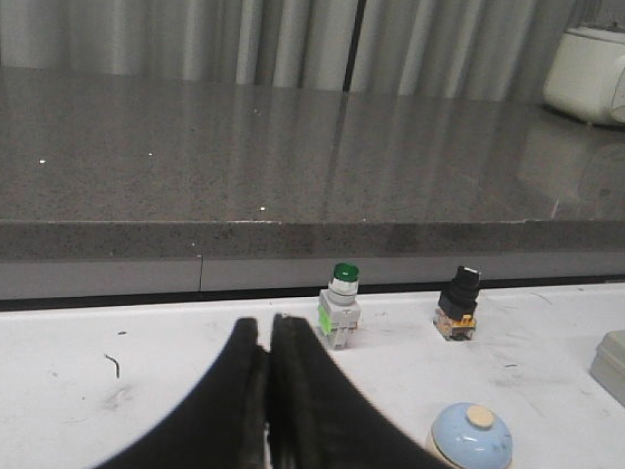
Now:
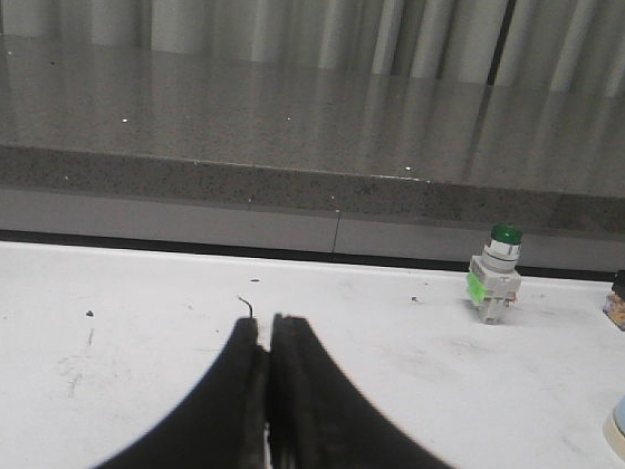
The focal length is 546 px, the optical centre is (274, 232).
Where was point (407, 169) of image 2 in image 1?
[262, 209]
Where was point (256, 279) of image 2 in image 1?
[123, 332]
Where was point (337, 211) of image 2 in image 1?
[199, 256]
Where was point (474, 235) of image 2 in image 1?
[325, 262]
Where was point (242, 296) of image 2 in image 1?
[109, 353]
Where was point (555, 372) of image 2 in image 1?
[390, 391]
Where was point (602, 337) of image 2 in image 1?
[430, 349]
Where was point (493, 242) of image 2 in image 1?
[335, 281]
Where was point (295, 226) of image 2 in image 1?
[159, 271]
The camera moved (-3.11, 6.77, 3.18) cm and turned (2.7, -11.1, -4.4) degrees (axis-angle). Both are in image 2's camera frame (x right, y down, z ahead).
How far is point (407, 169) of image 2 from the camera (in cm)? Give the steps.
In image 1: (262, 209)
Lens distortion: small
Without the rotation = (262, 209) rotated by (-2.7, 11.1, 4.4) degrees = (369, 238)
Parallax in y = 238 - 169 = 69 px
Pixels from centre = 238 - 232 = 6 px
Depth = (focal length * move down - pixels from centre * move ahead) / parallax = (546 * 6.77 - 6 * 3.18) / 69 = (3696.42 - 19.08) / 69 = 3677.34 / 69 = 53.3 cm
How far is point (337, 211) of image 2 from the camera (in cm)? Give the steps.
In image 1: (199, 256)
Lens distortion: small
Without the rotation = (199, 256) rotated by (-2.7, 11.1, 4.4) degrees = (303, 280)
Parallax in y = 280 - 211 = 69 px
Pixels from centre = 280 - 232 = 48 px
Depth = (focal length * move down - pixels from centre * move ahead) / parallax = (546 * 6.77 - 48 * 3.18) / 69 = (3696.42 - 152.64) / 69 = 3543.78 / 69 = 51.4 cm
